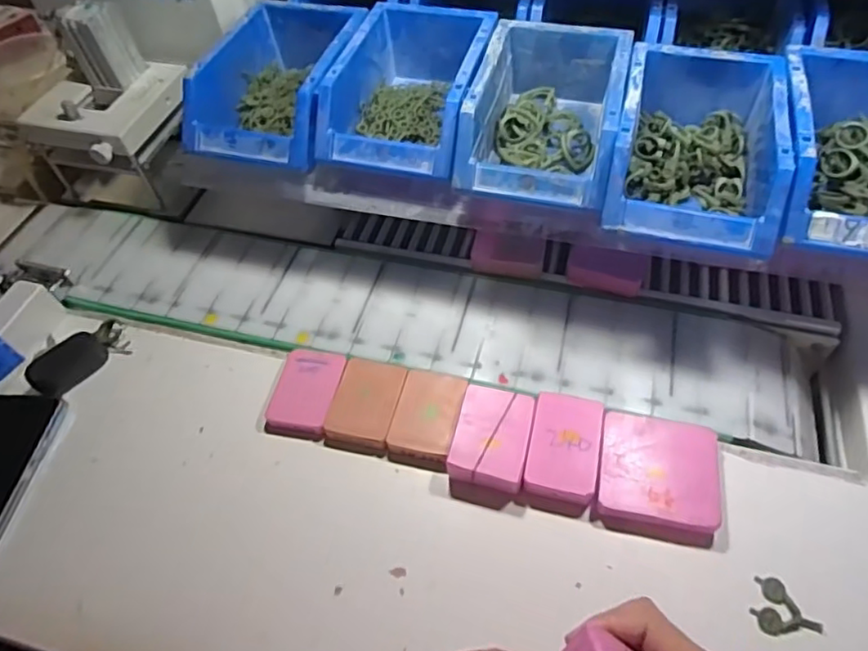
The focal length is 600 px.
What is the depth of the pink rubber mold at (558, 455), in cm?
46.8
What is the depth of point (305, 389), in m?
0.511
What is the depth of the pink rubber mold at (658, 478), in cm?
45.6
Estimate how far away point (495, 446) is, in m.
0.454
